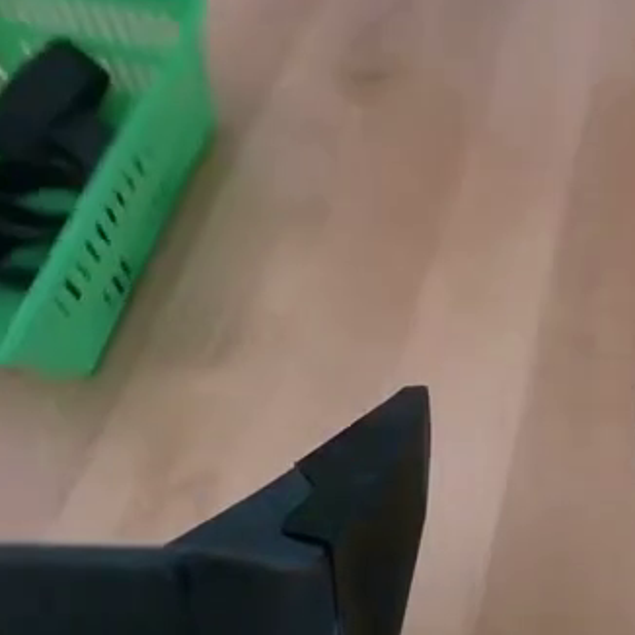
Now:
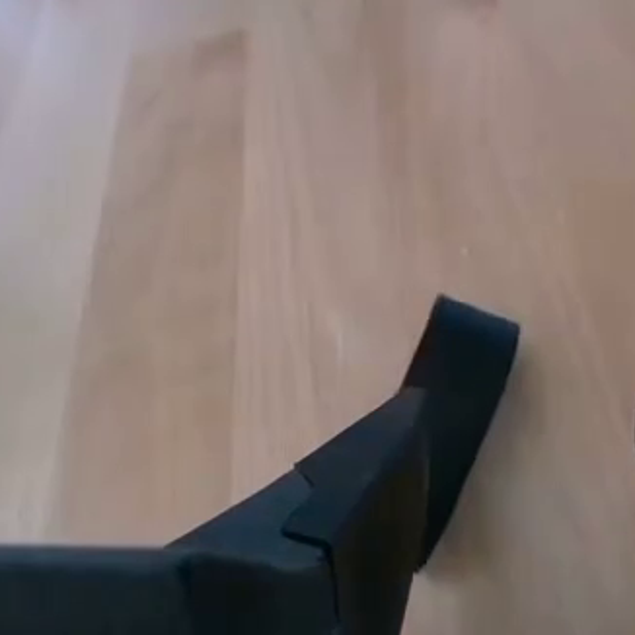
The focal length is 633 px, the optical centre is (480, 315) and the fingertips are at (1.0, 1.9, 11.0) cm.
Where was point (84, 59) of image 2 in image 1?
[554, 60]
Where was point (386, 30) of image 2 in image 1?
out of view
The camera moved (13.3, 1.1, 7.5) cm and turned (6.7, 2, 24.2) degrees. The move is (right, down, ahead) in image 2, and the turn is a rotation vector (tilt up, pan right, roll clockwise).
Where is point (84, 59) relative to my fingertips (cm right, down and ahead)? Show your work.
In image 1: (554, 60)
Lens distortion: small
With the camera's turn undone = (554, 60) rotated by (-6.7, -2, -24.2) degrees = (438, 138)
Parallax in x = 438 - 84 = 354 px
Pixels from centre = 438 - 480 = -42 px
Depth = (focal length · move right - pixels from centre · move ahead) / parallax = (633 · 13.3 - (-42) · 7.5) / 354 = (8418.9 - (-315)) / 354 = 8733.9 / 354 = 24.7 cm
Right of the camera ≈ -15.7 cm
Down from the camera ≈ -10.1 cm
From the fingertips = (right, down, depth) - fingertips = (-15.7, -10.1, 24.7) - (1.0, 1.9, 11.0) = (-16.7, -12.0, 13.7) cm
Would closing now pinch that exact spot? no
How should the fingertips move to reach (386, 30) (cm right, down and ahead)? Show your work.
In image 1: out of view, so can't triangulate
Depth by eye ≈ 22.3 cm
Right of the camera = (x - centre x) · depth / focal length = (386 - 480) · 22.3 / 633 = -3.3 cm
Down from the camera = (y - centre y) · depth / focal length = (30 - 315) · 22.3 / 633 = -10.0 cm
From the fingertips = (right, down, depth) - fingertips = (-3.3, -10.0, 22.3) - (1.0, 1.9, 11.0) = (-4.3, -11.9, 11.3) cm
Would closing now pinch that exact spot? no
